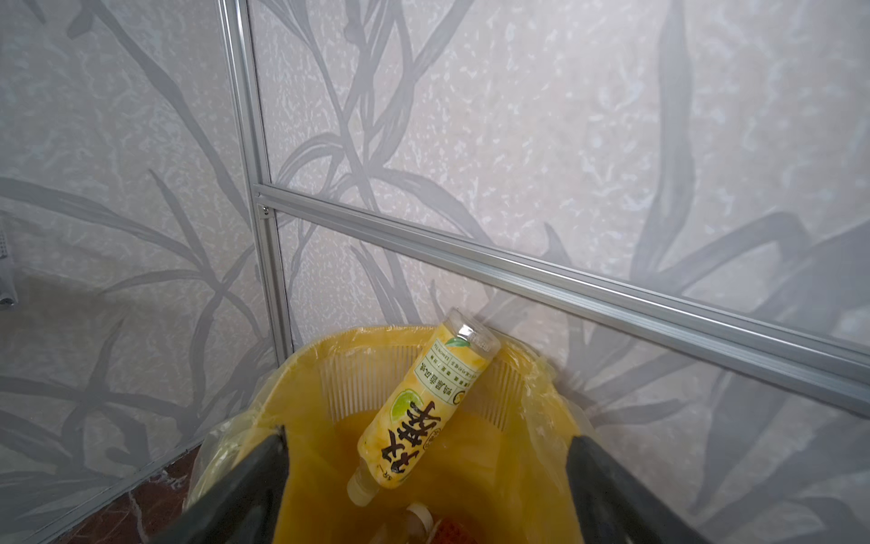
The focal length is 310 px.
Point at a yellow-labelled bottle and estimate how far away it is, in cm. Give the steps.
Location: (457, 354)
Opposite edges: (391, 394), (441, 430)
Size in pixels = √((441 - 391)² + (430 - 394)²) = 62 px
Real size ≈ 5.7 cm
Distance from the camera = focal length · real size / size in pixels = 310 · 5.7 / 62 = 28.5 cm
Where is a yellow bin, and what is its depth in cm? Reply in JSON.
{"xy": [490, 478], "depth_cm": 36.2}
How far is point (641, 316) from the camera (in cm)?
24.0
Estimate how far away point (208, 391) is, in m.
0.61
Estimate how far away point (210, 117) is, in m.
0.49
